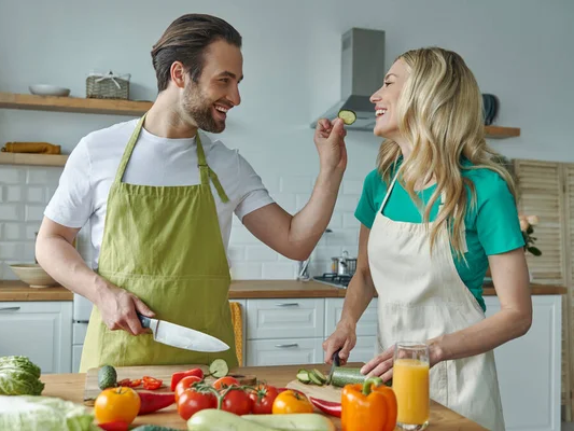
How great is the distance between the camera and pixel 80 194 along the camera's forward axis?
2014 millimetres

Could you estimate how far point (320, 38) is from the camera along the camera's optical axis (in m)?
4.66

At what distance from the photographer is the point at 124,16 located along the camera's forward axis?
14.1 ft

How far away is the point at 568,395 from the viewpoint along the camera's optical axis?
4894mm

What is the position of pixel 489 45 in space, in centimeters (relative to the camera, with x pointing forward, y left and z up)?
(503, -152, 127)

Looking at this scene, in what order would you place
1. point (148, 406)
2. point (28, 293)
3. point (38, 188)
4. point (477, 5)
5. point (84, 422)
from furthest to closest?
1. point (477, 5)
2. point (38, 188)
3. point (28, 293)
4. point (148, 406)
5. point (84, 422)

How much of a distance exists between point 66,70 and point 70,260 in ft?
8.49

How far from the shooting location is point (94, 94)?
4030 mm

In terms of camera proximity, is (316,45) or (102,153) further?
(316,45)

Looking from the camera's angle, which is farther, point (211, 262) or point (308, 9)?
point (308, 9)

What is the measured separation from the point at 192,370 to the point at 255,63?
10.5 feet

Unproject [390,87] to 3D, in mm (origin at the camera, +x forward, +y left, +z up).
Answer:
(2053, -317, 391)

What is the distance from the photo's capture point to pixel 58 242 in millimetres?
1990

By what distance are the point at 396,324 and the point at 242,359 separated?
1.83 meters

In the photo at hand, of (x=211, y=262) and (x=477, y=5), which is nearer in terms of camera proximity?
(x=211, y=262)

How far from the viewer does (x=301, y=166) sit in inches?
181

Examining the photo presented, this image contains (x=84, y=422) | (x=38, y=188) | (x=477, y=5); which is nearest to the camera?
(x=84, y=422)

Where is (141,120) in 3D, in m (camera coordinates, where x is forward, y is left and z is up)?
(2.14, 0.47, 0.31)

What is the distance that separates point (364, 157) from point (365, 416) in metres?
3.61

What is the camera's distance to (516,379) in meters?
4.16

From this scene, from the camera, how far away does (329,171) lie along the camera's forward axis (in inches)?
80.2

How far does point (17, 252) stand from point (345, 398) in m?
3.32

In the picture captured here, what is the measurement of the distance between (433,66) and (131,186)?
0.96m
